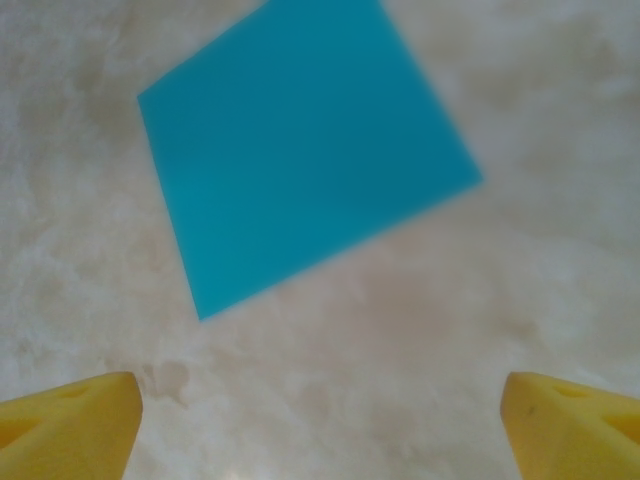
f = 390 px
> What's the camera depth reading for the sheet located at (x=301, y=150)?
Approx. 25.5 cm.
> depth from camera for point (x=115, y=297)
Approx. 29.1 cm.
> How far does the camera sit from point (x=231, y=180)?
Approx. 27.1 cm.
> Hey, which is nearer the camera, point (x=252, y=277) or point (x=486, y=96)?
Point (x=486, y=96).
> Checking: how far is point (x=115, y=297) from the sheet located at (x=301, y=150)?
Approx. 17.6 cm.
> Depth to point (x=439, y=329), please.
Approx. 20.6 cm.
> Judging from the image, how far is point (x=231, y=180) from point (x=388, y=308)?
Approx. 13.7 cm.
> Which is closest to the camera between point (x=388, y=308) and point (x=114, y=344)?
Point (x=388, y=308).
